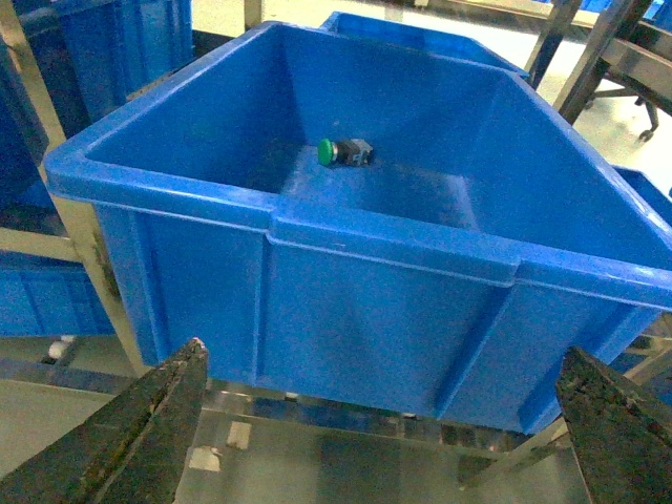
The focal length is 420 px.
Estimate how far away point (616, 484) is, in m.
0.080
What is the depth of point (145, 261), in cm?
23.1
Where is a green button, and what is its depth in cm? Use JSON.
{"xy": [345, 151], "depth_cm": 61.4}
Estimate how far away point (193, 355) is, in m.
0.091
